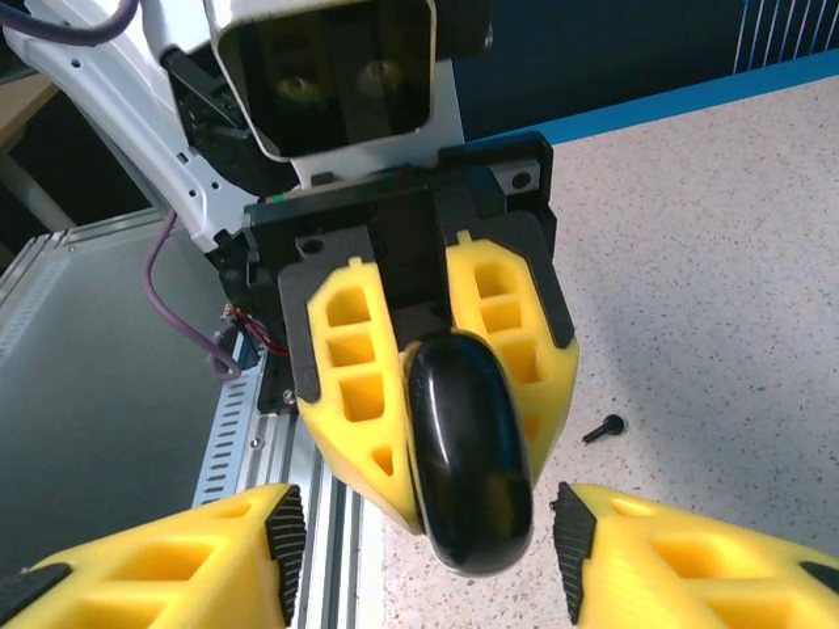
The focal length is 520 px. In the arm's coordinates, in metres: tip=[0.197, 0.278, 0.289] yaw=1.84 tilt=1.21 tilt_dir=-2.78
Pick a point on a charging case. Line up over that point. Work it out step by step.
Charging case: pixel (469, 469)
Spot straight below the gripper: (429, 510)
Error right in the image: about 0.009 m
Error up in the image: about 0.004 m
Image right, in the arm's axes = (cos(yaw), sin(yaw)) = (cos(1.84), sin(1.84)) = (-0.266, 0.964)
Image up, in the arm's axes = (-sin(yaw), cos(yaw)) = (-0.964, -0.266)
Move = error right * image right + error up * image up = 0.009 * (-0.266, 0.964) + 0.004 * (-0.964, -0.266) = (-0.006, 0.008) m
New position = tip + move = (0.197, 0.278) + (-0.006, 0.008) = (0.191, 0.286) m
Length of the move = sqrt((-0.006)^2 + 0.008^2) = 0.010 m
Lined up already (within 0.02 m)? 0.010 < 0.02, so yes
